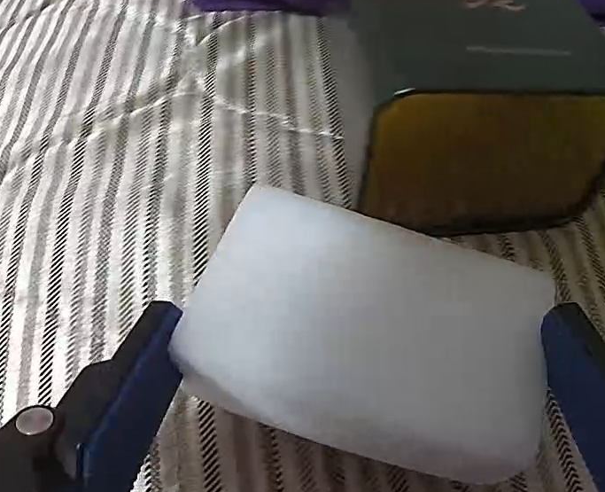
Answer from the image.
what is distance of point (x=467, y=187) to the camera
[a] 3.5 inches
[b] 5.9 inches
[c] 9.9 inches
b
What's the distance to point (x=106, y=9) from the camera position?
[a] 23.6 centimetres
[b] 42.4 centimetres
a
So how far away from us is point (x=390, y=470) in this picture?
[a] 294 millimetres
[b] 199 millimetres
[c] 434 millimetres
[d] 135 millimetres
d
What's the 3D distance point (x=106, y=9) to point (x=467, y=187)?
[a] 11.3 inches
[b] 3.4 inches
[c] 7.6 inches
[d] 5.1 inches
c
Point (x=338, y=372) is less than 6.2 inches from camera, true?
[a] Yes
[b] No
a
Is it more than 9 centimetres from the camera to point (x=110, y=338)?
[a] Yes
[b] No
a
